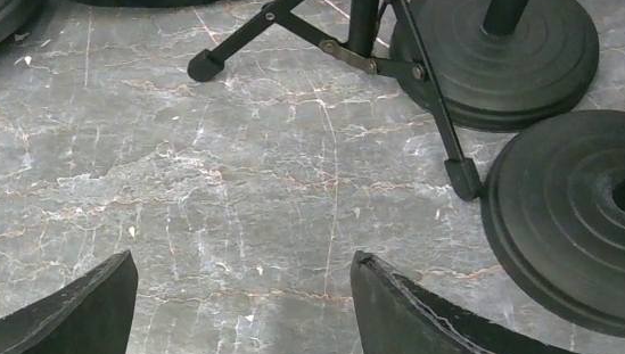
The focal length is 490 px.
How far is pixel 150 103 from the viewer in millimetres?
294

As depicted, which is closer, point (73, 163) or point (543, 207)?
point (543, 207)

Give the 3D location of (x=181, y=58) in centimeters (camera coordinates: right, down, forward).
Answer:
(-8.4, -7.5, 31.1)

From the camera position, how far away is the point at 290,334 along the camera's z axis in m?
0.23

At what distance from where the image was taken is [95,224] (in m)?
0.25

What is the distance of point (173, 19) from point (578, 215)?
0.857ft

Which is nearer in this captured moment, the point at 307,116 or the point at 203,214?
the point at 203,214

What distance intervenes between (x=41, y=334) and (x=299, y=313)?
0.16 metres

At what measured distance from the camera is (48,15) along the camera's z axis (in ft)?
1.10

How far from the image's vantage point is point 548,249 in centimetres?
22.7

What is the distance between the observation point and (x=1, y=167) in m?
0.27

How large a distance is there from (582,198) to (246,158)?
0.16 meters

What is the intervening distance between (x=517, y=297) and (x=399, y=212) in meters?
0.07

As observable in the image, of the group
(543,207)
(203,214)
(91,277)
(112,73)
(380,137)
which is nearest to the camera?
(91,277)

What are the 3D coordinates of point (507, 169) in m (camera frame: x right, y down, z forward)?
(0.091, -0.003, 0.248)

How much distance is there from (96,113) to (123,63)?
41 millimetres

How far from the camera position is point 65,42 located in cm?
32.2

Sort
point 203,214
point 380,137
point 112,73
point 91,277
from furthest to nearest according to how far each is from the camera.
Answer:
point 112,73 → point 380,137 → point 203,214 → point 91,277

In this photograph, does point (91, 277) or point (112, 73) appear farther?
point (112, 73)

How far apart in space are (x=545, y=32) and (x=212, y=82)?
0.19 meters

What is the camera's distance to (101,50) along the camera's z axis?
316 millimetres

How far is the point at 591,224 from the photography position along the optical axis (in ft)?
0.75

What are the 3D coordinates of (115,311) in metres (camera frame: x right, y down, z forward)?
(-0.050, 0.034, 0.118)
